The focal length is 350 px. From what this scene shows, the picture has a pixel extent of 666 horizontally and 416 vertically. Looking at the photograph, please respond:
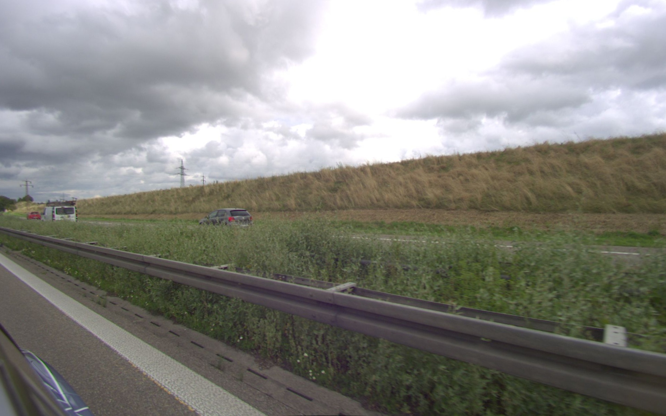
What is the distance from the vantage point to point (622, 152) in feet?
65.3

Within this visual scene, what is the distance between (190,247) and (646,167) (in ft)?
74.0

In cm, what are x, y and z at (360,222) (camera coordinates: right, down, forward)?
(240, 111, 2531)

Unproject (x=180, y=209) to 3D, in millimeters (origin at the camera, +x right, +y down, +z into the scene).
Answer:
(-20899, 321, 48953)

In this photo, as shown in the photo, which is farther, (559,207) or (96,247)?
(559,207)

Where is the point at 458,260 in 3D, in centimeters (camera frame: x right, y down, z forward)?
(163, 65, 432)

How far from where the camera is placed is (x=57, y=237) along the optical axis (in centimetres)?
1096

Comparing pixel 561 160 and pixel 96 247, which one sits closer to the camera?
pixel 96 247

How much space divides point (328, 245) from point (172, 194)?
195 ft

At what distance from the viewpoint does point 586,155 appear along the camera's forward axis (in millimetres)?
20835

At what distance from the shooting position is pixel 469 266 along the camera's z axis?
3651 mm

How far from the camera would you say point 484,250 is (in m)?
3.70

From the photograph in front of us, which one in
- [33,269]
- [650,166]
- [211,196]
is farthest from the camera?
[211,196]

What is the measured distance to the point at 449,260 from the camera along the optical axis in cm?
447

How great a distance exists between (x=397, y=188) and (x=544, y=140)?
10.6 metres

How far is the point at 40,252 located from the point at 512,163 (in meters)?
25.6

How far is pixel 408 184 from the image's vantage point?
1064 inches

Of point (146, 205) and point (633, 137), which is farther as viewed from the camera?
point (146, 205)

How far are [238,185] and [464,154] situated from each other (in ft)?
97.9

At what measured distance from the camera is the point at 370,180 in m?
30.3

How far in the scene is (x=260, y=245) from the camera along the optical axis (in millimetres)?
6874

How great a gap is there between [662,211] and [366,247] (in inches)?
721

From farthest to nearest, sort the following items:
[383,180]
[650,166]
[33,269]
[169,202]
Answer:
[169,202], [383,180], [650,166], [33,269]
